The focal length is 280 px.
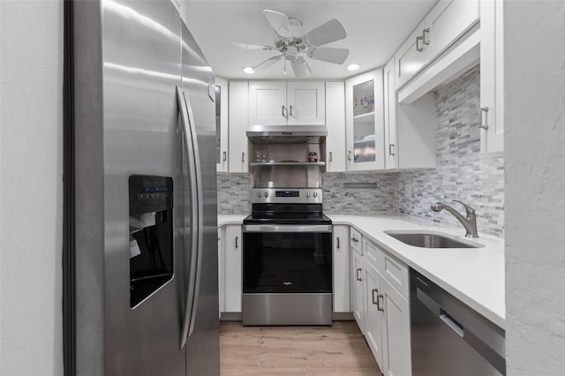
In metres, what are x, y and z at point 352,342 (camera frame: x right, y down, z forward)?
(0.55, 1.22, 2.19)

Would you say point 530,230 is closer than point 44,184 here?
Yes

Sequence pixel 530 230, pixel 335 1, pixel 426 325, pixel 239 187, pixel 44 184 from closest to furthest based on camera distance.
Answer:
pixel 530 230, pixel 44 184, pixel 426 325, pixel 335 1, pixel 239 187

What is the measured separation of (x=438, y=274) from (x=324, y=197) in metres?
2.15

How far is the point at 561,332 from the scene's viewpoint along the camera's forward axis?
33 cm

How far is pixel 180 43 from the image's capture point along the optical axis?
35.5 inches

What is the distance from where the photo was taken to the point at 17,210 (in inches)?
17.5

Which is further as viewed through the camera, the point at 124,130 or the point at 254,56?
the point at 254,56

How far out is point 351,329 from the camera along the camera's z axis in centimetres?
240

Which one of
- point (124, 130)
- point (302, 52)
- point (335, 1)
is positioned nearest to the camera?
point (124, 130)

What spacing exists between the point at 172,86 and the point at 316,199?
7.85 feet

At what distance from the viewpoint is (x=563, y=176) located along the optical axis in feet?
1.10

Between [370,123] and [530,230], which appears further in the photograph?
[370,123]

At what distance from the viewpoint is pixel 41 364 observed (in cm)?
49

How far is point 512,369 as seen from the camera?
1.36 ft

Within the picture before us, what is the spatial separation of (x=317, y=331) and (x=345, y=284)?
1.52 feet

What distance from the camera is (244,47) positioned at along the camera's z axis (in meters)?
1.88

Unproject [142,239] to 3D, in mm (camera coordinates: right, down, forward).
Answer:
(-391, 144, 775)

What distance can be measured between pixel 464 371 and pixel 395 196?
2312 mm

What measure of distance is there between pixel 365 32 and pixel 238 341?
257 cm

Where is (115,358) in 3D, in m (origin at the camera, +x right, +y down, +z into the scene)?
(-0.34, 0.35, 0.56)

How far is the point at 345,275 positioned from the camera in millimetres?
2500

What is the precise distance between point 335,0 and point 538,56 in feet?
5.39
